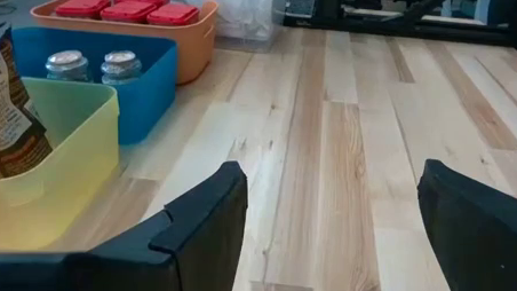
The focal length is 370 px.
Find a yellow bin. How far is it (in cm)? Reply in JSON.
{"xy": [25, 205], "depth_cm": 23.4}
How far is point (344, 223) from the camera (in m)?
0.300
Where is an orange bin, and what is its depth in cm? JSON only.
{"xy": [193, 36], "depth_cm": 46.4}
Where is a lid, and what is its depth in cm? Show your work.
Pixel: (84, 5)
Edges: (60, 5), (108, 5)
Size in pixels = 108 - 60 = 48 px
Physical size ~ 6.1 cm
Depth = focal length * physical size / size in pixels = 370 * 6.1 / 48 = 47.0 cm
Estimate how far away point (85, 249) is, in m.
0.261
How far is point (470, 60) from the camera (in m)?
0.653
